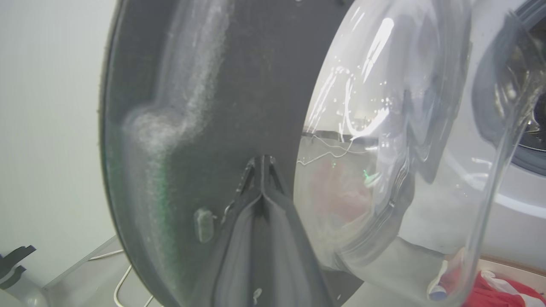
> What's the distance between the spot at (487,250) and the spot at (91,227)? Answer in centimeters.
~111.4 centimeters
> Would you say the spot at (101,245) sits under 30 centimeters away from the camera?
No.
> Does the spot at (495,286) sit beyond the 24 centimeters mark from the camera?
Yes.
